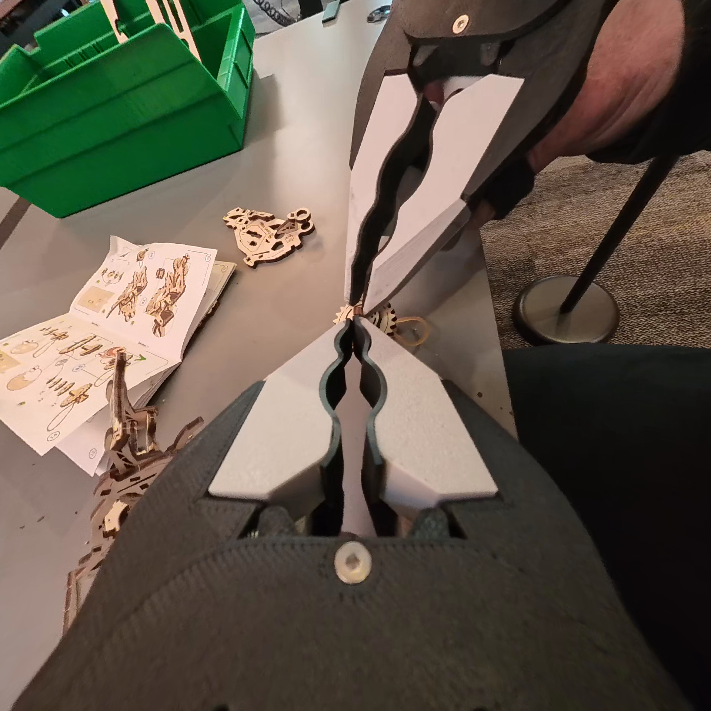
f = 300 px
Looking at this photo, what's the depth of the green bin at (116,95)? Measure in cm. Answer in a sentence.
Along the camera's viewing axis, the green bin at (116,95) is 26.2 cm out.
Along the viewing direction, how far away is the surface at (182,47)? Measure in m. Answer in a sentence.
From the lens, the surface at (182,47) is about 0.237 m away.
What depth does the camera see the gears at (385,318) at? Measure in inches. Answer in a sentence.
From the lens, the gears at (385,318) is about 6.2 in away.
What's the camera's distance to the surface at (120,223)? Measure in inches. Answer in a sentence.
Seen from the camera, the surface at (120,223) lies at a depth of 13.0 in.
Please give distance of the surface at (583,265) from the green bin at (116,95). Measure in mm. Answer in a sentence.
Between the surface at (583,265) and the green bin at (116,95), the distance is 1065 mm.
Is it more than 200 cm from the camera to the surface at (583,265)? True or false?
false
